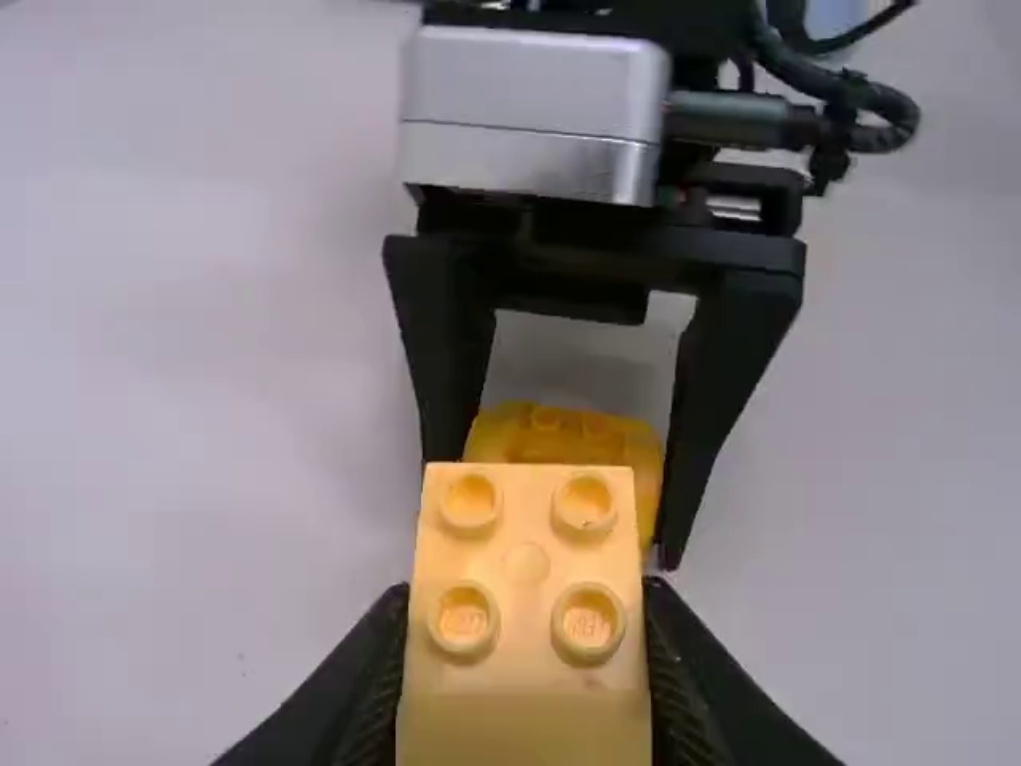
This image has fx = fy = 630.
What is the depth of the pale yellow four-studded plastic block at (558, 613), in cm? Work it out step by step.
Physical size ≈ 3.1 cm
Opposite edges: (409, 613), (642, 613)
Size in pixels = 642 - 409 = 233 px
Distance = focal length · physical size / size in pixels = 630 · 3.1 / 233 = 8.4 cm
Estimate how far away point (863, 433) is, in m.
0.221
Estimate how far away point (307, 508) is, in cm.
19.6
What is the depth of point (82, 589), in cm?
17.8
